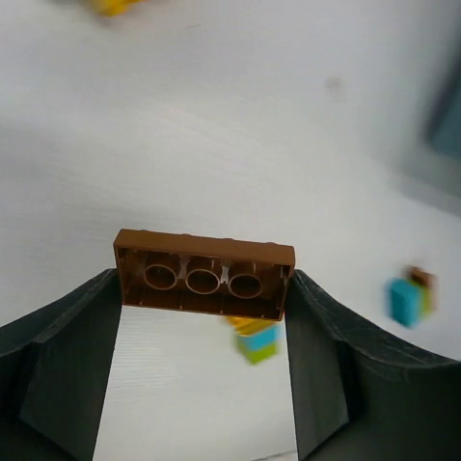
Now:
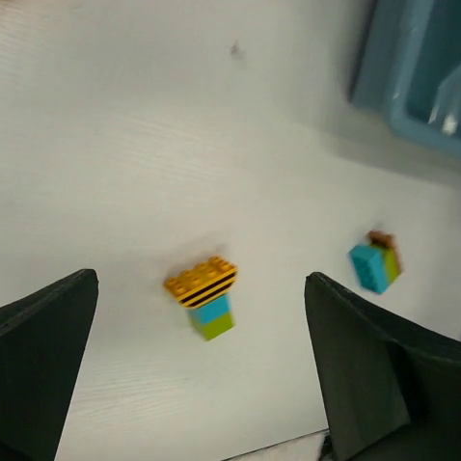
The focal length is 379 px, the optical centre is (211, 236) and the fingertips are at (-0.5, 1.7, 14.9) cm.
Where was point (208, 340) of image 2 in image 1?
[252, 365]
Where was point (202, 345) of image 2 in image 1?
[246, 368]
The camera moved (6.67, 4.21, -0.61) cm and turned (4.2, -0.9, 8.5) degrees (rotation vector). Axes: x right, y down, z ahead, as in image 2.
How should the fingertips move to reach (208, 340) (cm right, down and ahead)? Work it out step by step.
In image 1: (252, 365)
Lens distortion: small
Corrected for the turn = (252, 365) rotated by (-4.2, 0.9, -8.5) degrees = (281, 389)
Shift in x = 281 - 208 = 73 px
Pixels from centre = 281 - 211 = 70 px
Depth = (focal length * move right - pixels from centre * move ahead) / shift = (379 * 6.67 - 70 * (-0.61)) / 73 = (2527.93 - (-42.7)) / 73 = 2570.63 / 73 = 35.2 cm
Right of the camera = (x - centre x) * depth / focal length = (208 - 211) * 35.2 / 379 = -0.3 cm
Down from the camera = (y - centre y) * depth / focal length = (340 - 236) * 35.2 / 379 = 9.7 cm
Offset = (right, down, depth) - fingertips = (-0.3, 9.7, 35.2) - (-0.5, 1.7, 14.9) = (0.2, 8.0, 20.3) cm
Between the fingers? no
